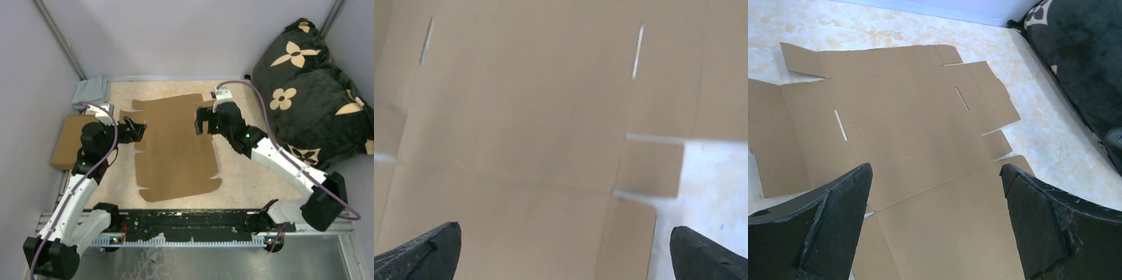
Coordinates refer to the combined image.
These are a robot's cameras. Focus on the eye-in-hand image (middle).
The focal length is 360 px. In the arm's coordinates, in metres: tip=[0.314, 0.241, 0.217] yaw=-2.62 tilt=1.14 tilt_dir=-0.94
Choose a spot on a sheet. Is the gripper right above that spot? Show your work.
Sheet: pixel (535, 104)
Where the gripper would land: (613, 263)
Gap right in the picture ≈ -0.078 m
Gap up in the picture ≈ 0.169 m
Picture right, in the arm's axes = (cos(yaw), sin(yaw)) = (cos(-2.62), sin(-2.62)) = (-0.867, -0.498)
Picture up, in the arm's axes = (-sin(yaw), cos(yaw)) = (0.498, -0.867)
Move = gap right × picture right + gap up × picture up = -0.078 × (-0.867, -0.498) + 0.169 × (0.498, -0.867) = (0.152, -0.108) m
Goal = tip + move = (0.314, 0.241) + (0.152, -0.108) = (0.466, 0.133) m
Length of the move = √(0.152² + (-0.108)²) = 0.186 m
Lined up (within 0.02 m)? 0.186 ≥ 0.02, so no
